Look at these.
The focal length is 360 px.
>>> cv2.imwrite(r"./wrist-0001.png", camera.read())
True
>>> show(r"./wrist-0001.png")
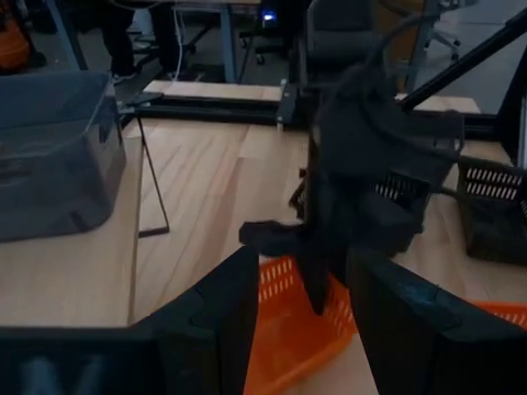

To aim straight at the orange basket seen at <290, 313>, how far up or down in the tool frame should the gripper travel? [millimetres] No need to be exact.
193 millimetres down

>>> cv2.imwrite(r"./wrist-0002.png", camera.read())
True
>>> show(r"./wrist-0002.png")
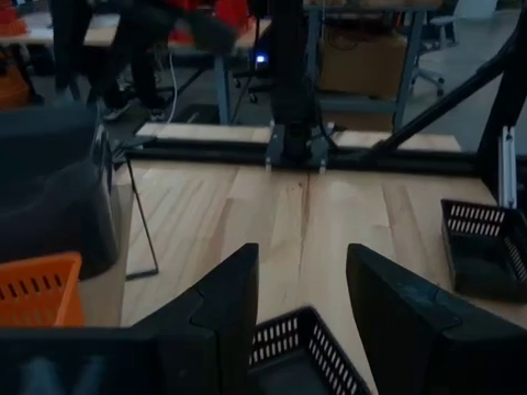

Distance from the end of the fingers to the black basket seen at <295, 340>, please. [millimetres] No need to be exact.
approx. 321 millimetres

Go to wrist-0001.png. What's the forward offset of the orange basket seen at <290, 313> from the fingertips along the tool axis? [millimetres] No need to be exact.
approx. 228 millimetres

